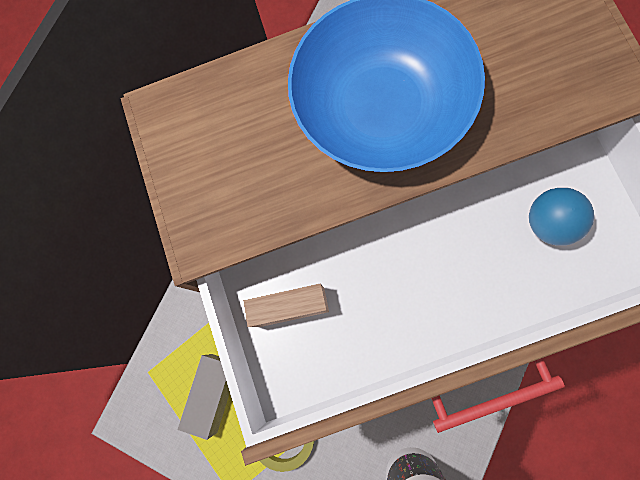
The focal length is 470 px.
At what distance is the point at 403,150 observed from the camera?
0.416m

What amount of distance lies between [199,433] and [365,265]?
46.0cm

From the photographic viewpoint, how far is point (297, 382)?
0.475 metres

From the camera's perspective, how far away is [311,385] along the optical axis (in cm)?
47.4

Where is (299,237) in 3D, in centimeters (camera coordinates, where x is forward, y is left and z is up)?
(42.0, 1.8, 0.2)

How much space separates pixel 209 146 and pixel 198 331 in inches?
19.29

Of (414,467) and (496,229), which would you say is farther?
(414,467)

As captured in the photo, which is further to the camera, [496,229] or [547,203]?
[496,229]

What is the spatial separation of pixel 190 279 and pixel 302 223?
0.368 feet

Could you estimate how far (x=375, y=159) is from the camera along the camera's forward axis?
409 mm

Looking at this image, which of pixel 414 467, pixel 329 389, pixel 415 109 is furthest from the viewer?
pixel 414 467

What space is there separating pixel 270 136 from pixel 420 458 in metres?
0.543

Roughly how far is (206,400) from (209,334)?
0.121 metres

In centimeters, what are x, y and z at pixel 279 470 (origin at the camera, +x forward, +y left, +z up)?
(76.8, 6.6, -37.7)

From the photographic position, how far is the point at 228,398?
821mm

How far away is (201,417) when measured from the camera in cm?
76.4

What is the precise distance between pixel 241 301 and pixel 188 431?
38.4cm

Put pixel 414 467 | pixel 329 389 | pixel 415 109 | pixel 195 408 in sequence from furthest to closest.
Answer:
pixel 195 408 > pixel 414 467 > pixel 329 389 > pixel 415 109

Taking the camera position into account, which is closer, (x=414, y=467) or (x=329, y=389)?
(x=329, y=389)

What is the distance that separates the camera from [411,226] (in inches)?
19.54

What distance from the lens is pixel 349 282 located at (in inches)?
19.31

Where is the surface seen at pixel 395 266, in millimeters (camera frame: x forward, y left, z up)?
(490, -79, -28)

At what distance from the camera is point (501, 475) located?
1439mm
